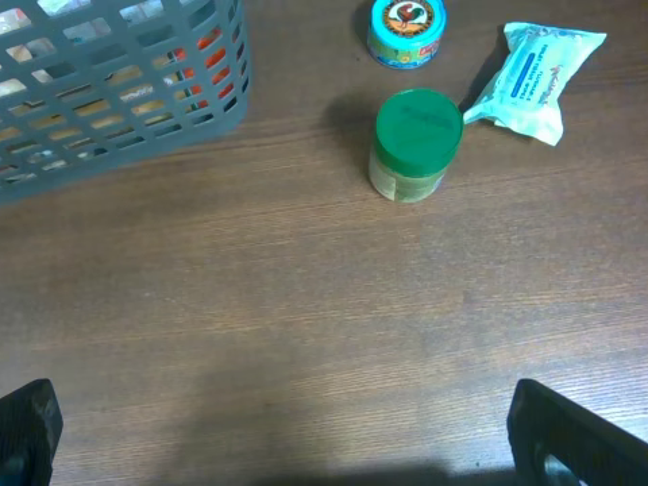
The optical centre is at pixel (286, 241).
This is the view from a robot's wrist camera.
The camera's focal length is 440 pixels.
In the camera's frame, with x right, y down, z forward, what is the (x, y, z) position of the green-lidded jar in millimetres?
(103, -91, 337)
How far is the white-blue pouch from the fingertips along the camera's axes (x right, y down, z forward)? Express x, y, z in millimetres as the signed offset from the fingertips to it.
(241, -210, 301)
